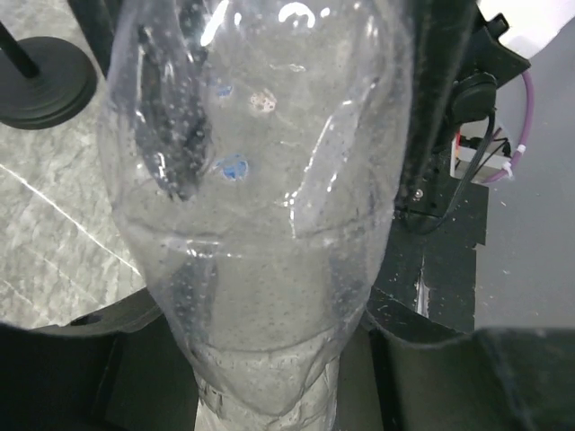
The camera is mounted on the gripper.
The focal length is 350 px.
**Question:** Work out how far the spot at [446, 171] is from the camera's viewpoint. Write numbers in words.
**Answer:** Fourteen inches.

**Question:** Which of the spot at [165, 337] and the spot at [63, 277] is at the front, depth-wise?
**Answer:** The spot at [165, 337].

**Question:** What is the depth value of the spot at [362, 325]? Write numbers in words.
**Answer:** Three inches.

**Question:** Could you estimate how far the spot at [88, 87] is from the camera? Write numbers in words.
**Answer:** Fifteen inches.

**Question:** I need to know which of the spot at [86, 88] and the spot at [296, 382] is farther from the camera.
**Answer:** The spot at [86, 88].

